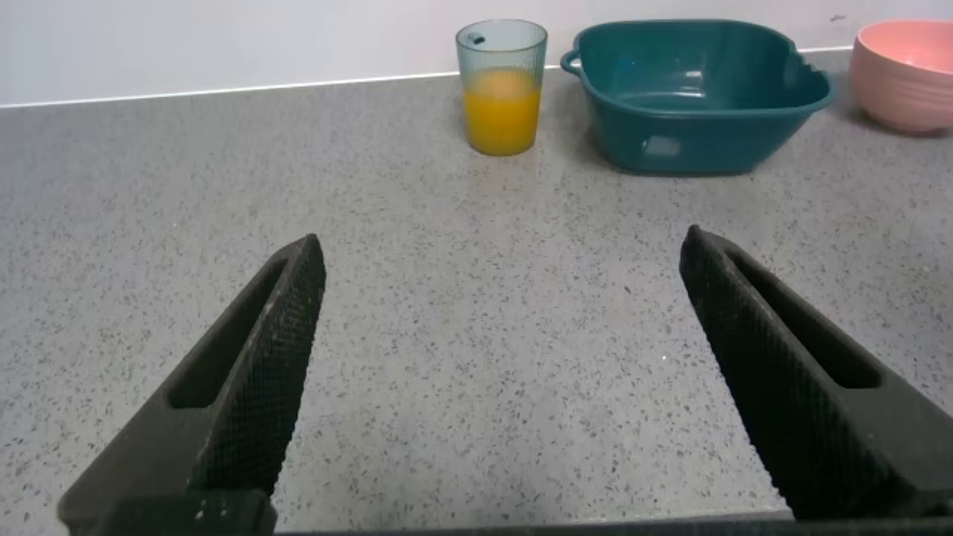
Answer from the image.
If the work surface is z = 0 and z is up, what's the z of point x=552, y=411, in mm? about 0 mm
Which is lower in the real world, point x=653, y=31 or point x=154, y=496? point x=653, y=31
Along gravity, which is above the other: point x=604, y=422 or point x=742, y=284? point x=742, y=284
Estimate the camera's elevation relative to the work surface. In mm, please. about 265 mm
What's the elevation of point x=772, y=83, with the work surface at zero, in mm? about 50 mm
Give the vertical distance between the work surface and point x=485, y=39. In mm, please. about 92 mm
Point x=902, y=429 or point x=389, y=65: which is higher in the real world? point x=902, y=429
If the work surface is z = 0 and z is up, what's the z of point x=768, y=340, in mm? about 188 mm
